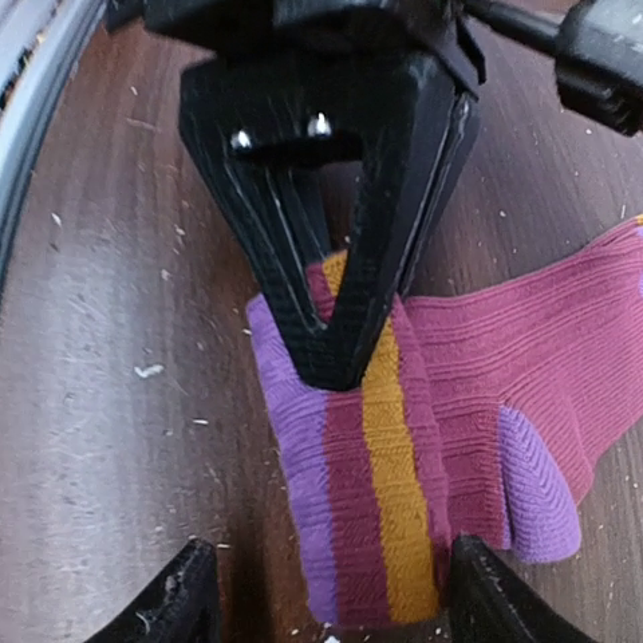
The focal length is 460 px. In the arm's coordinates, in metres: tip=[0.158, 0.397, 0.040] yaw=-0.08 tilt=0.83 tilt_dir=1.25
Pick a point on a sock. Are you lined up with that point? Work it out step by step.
Sock: at (480, 441)
Going straight down, the gripper lands at: (334, 563)
Offset right in the image ~ 0.050 m
Offset up in the image ~ 0.029 m
Image right, in the arm's axes = (cos(yaw), sin(yaw)) = (cos(-0.08), sin(-0.08)) = (0.997, -0.080)
Image up, in the arm's axes = (-sin(yaw), cos(yaw)) = (0.080, 0.997)
Move = offset right * image right + offset up * image up = 0.050 * (0.997, -0.080) + 0.029 * (0.080, 0.997) = (0.052, 0.025) m
Target = tip + move = (0.158, 0.397) + (0.052, 0.025) = (0.210, 0.422) m
Distance to move = sqrt(0.052**2 + 0.025**2) = 0.058 m
Lined up (within 0.02 m)? 0.058 >= 0.02, so no
